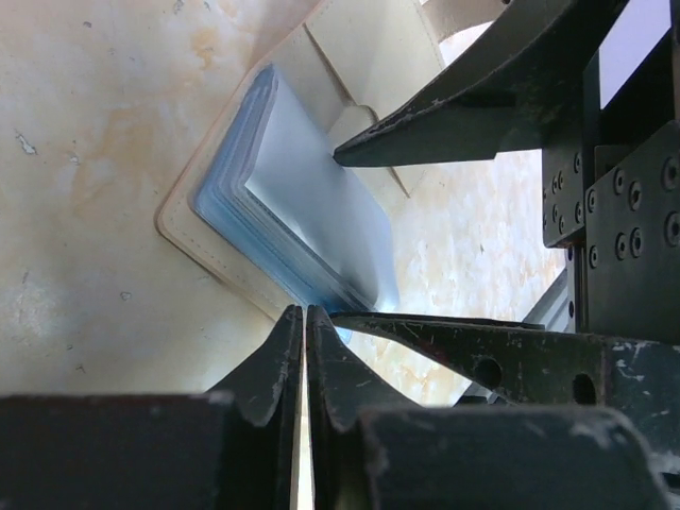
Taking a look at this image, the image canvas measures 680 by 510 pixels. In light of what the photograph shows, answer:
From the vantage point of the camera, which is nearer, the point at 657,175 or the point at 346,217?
the point at 657,175

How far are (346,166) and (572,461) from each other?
173 millimetres

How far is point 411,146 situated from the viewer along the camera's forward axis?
17.4 centimetres

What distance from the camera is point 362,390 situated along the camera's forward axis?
8.2 cm

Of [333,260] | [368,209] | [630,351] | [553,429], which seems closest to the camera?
[553,429]

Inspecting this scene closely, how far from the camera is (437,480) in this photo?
0.100 feet

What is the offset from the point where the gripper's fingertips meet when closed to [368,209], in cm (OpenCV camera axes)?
(2.4, -4.0, 5.9)

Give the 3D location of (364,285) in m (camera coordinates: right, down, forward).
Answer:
(0.010, 0.012, 0.186)

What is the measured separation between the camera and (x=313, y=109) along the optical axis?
0.192 m

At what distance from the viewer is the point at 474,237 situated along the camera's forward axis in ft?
1.147

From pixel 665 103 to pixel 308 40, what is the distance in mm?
127

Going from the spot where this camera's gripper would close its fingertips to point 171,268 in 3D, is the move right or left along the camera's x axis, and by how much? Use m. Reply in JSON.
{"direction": "left", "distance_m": 0.041}

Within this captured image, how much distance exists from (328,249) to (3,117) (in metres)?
0.105

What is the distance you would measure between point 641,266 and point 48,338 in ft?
0.449

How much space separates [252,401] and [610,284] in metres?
0.089

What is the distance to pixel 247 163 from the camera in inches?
5.60

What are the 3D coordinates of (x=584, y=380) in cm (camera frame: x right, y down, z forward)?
(4.7, 2.4, 9.1)

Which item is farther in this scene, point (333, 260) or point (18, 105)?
point (333, 260)

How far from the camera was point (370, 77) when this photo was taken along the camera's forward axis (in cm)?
21.9

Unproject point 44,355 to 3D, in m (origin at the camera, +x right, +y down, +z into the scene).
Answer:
(-0.074, 0.025, 0.108)

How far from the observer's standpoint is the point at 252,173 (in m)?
0.141

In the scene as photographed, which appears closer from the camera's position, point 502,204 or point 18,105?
point 18,105

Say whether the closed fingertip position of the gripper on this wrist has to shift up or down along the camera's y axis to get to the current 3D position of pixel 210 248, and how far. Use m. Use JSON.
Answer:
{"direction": "up", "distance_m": 0.022}

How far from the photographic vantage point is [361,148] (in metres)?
0.178

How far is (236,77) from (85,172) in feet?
0.231

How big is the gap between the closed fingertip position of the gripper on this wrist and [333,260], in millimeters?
29

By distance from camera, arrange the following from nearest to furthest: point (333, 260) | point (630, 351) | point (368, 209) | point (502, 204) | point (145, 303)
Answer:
point (630, 351) < point (145, 303) < point (333, 260) < point (368, 209) < point (502, 204)
